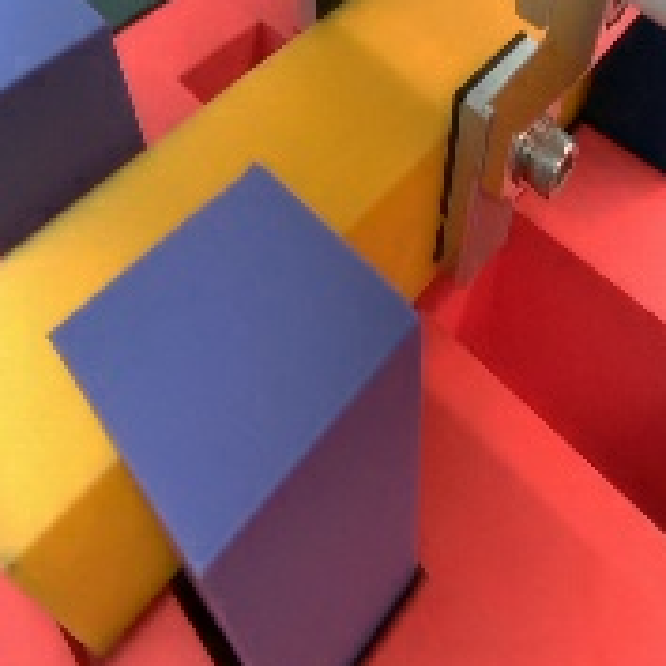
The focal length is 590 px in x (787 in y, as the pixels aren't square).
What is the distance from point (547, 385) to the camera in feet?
0.545

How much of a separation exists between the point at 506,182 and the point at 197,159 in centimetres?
5.8

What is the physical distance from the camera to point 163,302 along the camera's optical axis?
6.9 cm

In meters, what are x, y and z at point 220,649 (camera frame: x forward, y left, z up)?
(0.117, 0.022, -0.046)

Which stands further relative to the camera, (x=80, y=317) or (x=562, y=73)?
(x=562, y=73)

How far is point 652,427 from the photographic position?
0.143m

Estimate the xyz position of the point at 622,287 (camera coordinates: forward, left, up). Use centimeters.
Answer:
(13.2, -6.7, 0.8)

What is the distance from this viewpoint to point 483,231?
12.8cm

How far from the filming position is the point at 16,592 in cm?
11.3

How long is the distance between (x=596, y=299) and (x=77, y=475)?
0.380 feet

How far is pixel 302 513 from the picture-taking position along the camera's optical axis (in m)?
0.064

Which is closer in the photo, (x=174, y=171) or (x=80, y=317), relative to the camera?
(x=80, y=317)

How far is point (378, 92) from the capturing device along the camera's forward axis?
4.53 inches

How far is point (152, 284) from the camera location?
71mm

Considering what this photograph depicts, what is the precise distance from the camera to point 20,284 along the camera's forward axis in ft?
0.310

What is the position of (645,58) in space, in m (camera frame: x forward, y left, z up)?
(0.137, -0.076, 0.050)

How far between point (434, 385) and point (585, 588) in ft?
0.134

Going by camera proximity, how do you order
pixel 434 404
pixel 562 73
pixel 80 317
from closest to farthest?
1. pixel 80 317
2. pixel 562 73
3. pixel 434 404

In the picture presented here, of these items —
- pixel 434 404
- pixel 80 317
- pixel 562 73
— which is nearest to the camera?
pixel 80 317

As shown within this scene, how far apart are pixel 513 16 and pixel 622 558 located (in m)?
0.088

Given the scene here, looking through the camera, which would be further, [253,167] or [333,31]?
[333,31]

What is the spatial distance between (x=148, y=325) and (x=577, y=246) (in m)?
0.108

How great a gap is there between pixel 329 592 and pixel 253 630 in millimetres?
14
